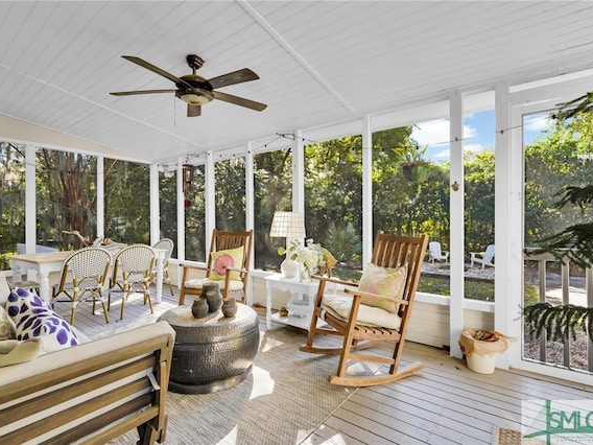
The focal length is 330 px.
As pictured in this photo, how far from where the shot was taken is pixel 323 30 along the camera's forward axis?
2.38m

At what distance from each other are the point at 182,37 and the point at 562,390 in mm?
3960

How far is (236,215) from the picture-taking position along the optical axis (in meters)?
5.20

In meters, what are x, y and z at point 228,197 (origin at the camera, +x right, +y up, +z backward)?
(-1.12, 0.40, -5.33)

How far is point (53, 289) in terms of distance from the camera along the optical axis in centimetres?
473

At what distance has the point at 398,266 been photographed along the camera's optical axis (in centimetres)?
292

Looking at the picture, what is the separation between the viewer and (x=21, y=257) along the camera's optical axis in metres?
3.93

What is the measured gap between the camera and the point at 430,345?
3.23m

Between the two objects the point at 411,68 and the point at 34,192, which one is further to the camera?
the point at 34,192

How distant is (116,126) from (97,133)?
596mm

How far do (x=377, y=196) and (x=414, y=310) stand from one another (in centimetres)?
128

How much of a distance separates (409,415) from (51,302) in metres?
4.38

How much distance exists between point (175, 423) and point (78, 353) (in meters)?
1.14

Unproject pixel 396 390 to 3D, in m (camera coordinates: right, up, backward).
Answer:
(0.74, -1.25, -2.42)

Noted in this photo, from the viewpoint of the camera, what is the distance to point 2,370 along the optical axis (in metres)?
0.99

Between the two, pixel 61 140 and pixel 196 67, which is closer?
pixel 196 67

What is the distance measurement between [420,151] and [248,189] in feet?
8.27

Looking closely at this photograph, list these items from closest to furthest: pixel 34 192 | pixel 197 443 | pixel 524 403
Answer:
pixel 197 443 < pixel 524 403 < pixel 34 192

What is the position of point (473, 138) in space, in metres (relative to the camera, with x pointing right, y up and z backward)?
(1.65, 0.79, -3.05)

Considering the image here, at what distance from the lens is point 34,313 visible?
1.55 meters

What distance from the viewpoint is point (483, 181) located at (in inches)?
118

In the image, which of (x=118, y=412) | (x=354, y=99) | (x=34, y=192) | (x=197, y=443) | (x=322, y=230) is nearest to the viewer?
(x=118, y=412)

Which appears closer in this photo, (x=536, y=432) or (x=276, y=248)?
(x=536, y=432)
